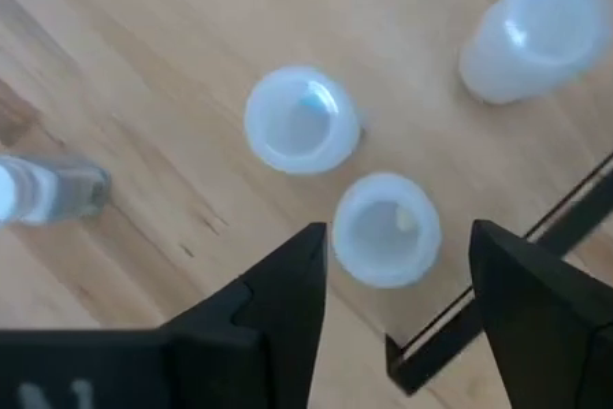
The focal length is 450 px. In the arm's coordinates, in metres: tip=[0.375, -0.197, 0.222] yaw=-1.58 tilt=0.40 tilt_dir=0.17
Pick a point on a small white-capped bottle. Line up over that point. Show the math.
Small white-capped bottle: pixel (15, 190)
Spot straight below the gripper: (399, 232)
Error right in the picture ≈ -0.227 m
Error up in the picture ≈ 0.008 m
Picture right, in the arm's axes = (cos(yaw), sin(yaw)) = (cos(-1.58), sin(-1.58)) = (-0.009, -1.000)
Picture up, in the arm's axes = (-sin(yaw), cos(yaw)) = (1.000, -0.009)
Move = error right × picture right + error up × picture up = -0.227 × (-0.009, -1.000) + 0.008 × (1.000, -0.009) = (0.010, 0.227) m
Target = tip + move = (0.375, -0.197) + (0.010, 0.227) = (0.385, 0.030) m
Distance to move = √(0.010² + 0.227²) = 0.227 m
Lined up already (within 0.02 m)? 0.227 ≥ 0.02, so no
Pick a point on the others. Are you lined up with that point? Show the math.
Others: pixel (301, 119)
Spot straight below the gripper: (399, 232)
Error right in the picture ≈ -0.028 m
Error up in the picture ≈ 0.033 m
Picture right, in the arm's axes = (cos(yaw), sin(yaw)) = (cos(-1.58), sin(-1.58)) = (-0.009, -1.000)
Picture up, in the arm's axes = (-sin(yaw), cos(yaw)) = (1.000, -0.009)
Move = error right × picture right + error up × picture up = -0.028 × (-0.009, -1.000) + 0.033 × (1.000, -0.009) = (0.033, 0.028) m
Target = tip + move = (0.375, -0.197) + (0.033, 0.028) = (0.408, -0.169) m
Distance to move = √(0.033² + 0.028²) = 0.043 m
Lined up (within 0.02 m)? 0.043 ≥ 0.02, so no
